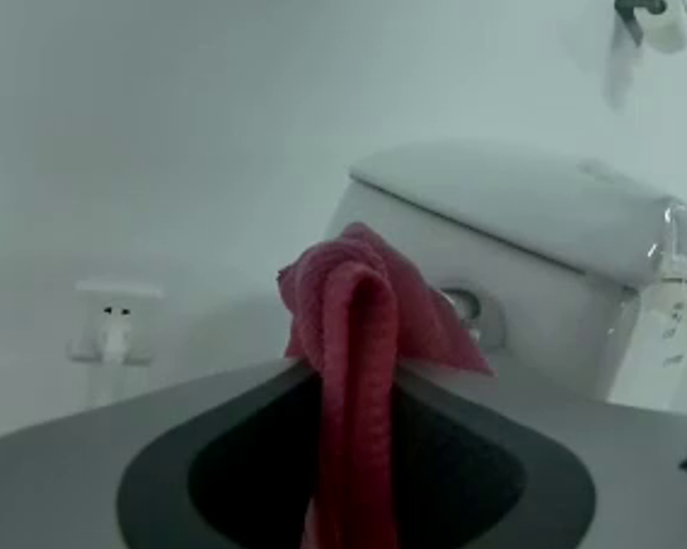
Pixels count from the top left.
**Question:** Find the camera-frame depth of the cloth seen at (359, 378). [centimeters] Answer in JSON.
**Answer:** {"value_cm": 9.2}

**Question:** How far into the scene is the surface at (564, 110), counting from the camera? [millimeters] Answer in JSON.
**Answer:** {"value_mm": 511}

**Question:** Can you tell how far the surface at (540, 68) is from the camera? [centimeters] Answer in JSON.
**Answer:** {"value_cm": 44.1}

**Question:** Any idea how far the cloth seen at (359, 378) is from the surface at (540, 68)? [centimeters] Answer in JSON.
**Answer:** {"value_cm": 55.2}

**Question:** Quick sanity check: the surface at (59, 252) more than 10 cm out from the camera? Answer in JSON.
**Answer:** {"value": true}

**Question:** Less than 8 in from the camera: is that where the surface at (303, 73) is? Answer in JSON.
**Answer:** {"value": false}

